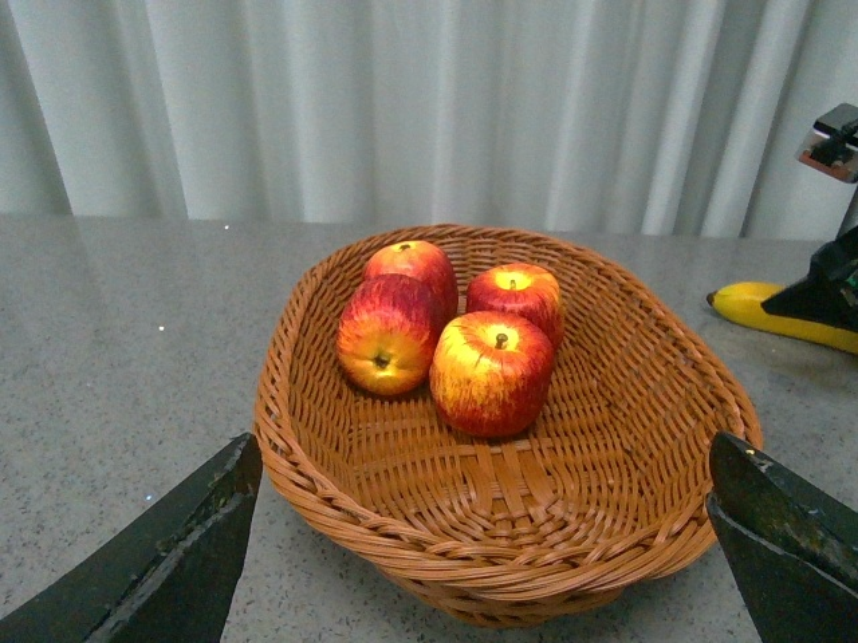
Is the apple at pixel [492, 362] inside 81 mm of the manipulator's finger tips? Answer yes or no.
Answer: No.
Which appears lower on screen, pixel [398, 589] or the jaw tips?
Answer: Pixel [398, 589].
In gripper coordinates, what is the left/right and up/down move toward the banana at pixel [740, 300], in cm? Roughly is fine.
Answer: Right 26 cm / down 13 cm.
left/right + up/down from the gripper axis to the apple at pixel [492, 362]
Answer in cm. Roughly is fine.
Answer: Right 2 cm / down 8 cm.
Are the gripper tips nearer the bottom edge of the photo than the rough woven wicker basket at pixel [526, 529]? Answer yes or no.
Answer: No.
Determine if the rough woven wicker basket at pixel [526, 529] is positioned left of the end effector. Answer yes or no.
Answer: No.
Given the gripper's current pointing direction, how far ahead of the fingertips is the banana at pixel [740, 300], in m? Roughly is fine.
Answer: 0.32 m.
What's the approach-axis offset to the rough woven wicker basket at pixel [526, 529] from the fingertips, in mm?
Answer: 94 mm.
